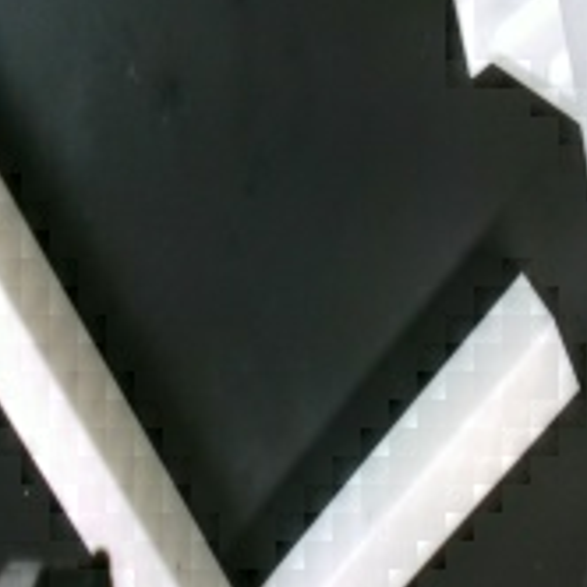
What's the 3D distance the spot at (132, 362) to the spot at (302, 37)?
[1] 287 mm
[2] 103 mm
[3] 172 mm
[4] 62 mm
2
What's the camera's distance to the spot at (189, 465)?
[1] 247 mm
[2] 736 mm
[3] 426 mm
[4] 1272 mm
1
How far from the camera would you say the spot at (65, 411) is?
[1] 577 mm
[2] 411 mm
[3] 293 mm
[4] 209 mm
4
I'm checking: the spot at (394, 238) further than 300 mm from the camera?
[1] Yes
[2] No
2
